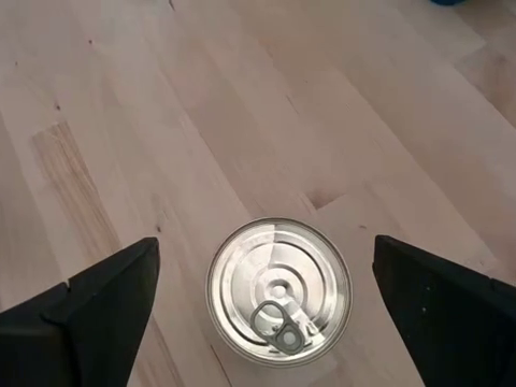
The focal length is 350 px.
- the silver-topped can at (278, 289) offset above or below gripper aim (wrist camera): Down by 0.072 m.
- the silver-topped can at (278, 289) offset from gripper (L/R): Right by 0.015 m.
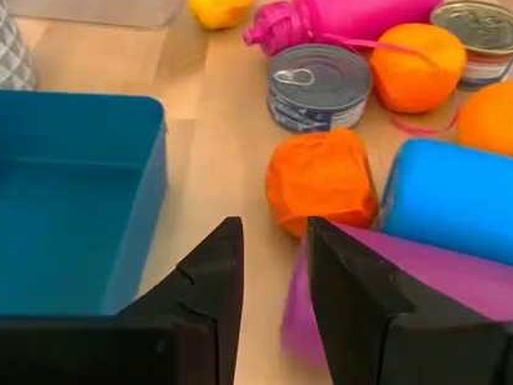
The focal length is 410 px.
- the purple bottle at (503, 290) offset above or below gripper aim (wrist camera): Down by 0.060 m.
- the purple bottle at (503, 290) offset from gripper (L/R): Right by 0.112 m.
